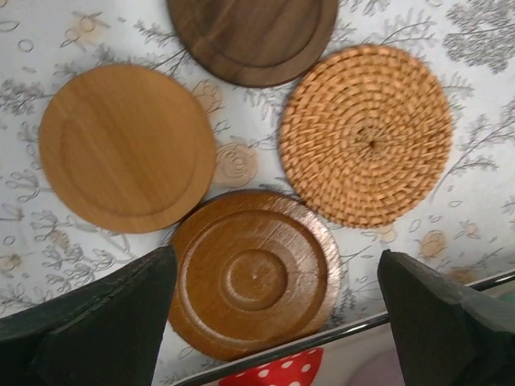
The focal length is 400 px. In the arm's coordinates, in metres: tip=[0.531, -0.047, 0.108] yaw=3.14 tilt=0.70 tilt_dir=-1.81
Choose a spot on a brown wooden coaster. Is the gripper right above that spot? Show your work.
Brown wooden coaster: pixel (127, 143)
Spot straight below the gripper: (253, 216)
Gap right in the picture ≈ -0.067 m
Gap up in the picture ≈ 0.043 m
Picture right, in the arm's axes = (cos(yaw), sin(yaw)) = (cos(3.14), sin(3.14)) = (-1.000, 0.002)
Picture up, in the arm's axes = (-sin(yaw), cos(yaw)) = (-0.002, -1.000)
Move = gap right × picture right + gap up × picture up = -0.067 × (-1.000, 0.002) + 0.043 × (-0.002, -1.000) = (0.067, -0.043) m
New position = tip + move = (0.531, -0.047) + (0.067, -0.043) = (0.598, -0.090) m
Length of the move = √(0.067² + (-0.043)²) = 0.080 m
Lined up (within 0.02 m)? 0.080 ≥ 0.02, so no
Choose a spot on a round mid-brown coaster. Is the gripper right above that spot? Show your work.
Round mid-brown coaster: pixel (365, 125)
Spot straight below the gripper: (253, 216)
Gap right in the picture ≈ 0.066 m
Gap up in the picture ≈ 0.053 m
Picture right, in the arm's axes = (cos(yaw), sin(yaw)) = (cos(3.14), sin(3.14)) = (-1.000, 0.002)
Picture up, in the arm's axes = (-sin(yaw), cos(yaw)) = (-0.002, -1.000)
Move = gap right × picture right + gap up × picture up = 0.066 × (-1.000, 0.002) + 0.053 × (-0.002, -1.000) = (-0.066, -0.053) m
New position = tip + move = (0.531, -0.047) + (-0.066, -0.053) = (0.465, -0.100) m
Length of the move = √((-0.066)² + (-0.053)²) = 0.085 m
Lined up (within 0.02 m)? 0.085 ≥ 0.02, so no
